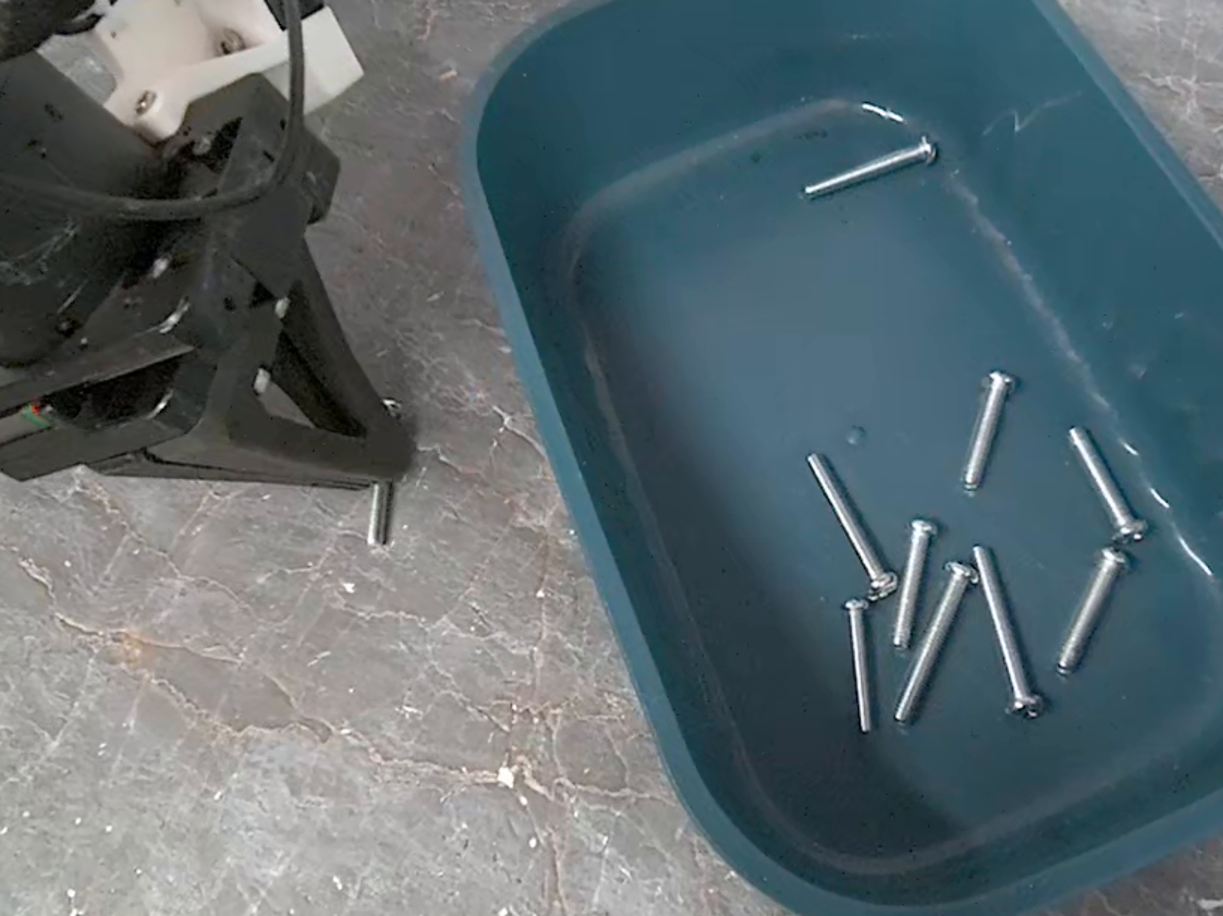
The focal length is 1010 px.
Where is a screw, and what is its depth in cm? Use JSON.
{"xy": [1114, 560], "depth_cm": 27.1}
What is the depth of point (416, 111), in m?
0.372
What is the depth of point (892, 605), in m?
0.275
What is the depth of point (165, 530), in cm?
31.2
